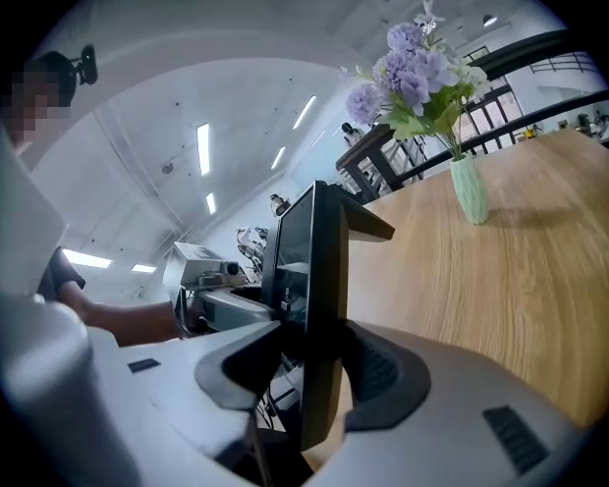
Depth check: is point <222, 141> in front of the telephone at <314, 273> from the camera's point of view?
no
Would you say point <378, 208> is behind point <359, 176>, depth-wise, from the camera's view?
no
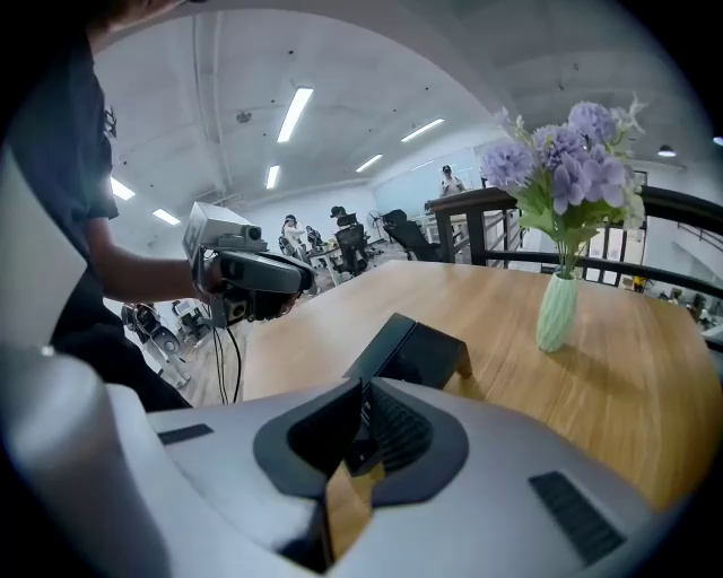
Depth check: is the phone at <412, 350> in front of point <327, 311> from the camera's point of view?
yes
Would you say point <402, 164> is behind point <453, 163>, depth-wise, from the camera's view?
yes
